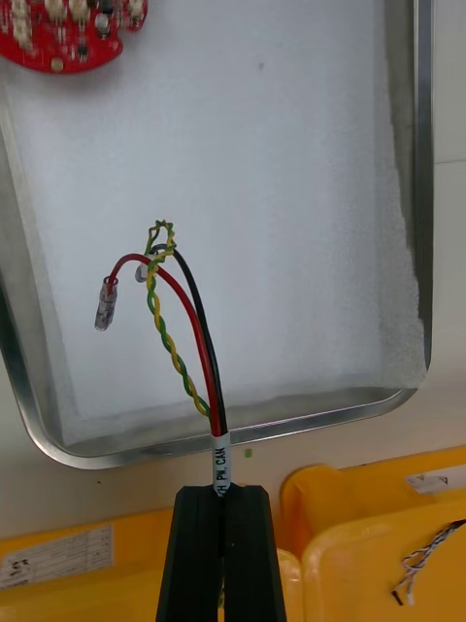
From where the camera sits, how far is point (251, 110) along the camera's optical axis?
22.3cm

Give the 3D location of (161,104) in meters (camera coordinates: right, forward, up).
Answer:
(-0.036, 0.216, 0.117)

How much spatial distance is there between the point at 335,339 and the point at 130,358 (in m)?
0.140

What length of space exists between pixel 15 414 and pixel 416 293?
0.898 feet

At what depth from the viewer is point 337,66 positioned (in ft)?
0.735

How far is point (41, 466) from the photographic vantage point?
0.268m

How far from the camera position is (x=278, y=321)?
10.14 inches

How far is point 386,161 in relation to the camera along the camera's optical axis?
243mm

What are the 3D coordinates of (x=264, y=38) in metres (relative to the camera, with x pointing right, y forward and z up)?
(0.023, 0.215, 0.154)

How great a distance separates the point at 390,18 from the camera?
218 millimetres

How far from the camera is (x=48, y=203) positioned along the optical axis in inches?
8.74

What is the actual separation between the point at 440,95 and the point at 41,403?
1.023ft

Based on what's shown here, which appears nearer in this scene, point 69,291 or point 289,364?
point 69,291

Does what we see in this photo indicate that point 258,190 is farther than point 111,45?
Yes

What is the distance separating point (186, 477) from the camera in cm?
28.6

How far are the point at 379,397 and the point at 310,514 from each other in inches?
3.68

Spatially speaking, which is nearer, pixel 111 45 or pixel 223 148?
pixel 111 45
